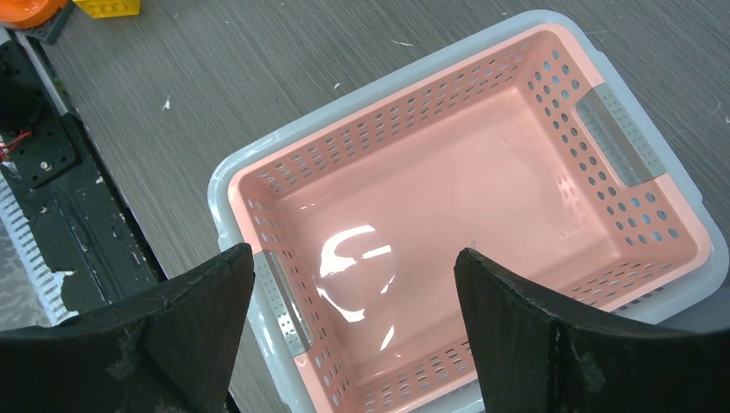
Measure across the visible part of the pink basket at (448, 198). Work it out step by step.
True span ≈ 34.0 cm
Edge pixels: (253, 331), (657, 132)
Apparent span = √((657 - 253)² + (331 - 132)²) = 450 px
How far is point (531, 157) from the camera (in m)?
0.36
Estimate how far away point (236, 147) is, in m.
0.43
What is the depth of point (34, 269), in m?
0.42
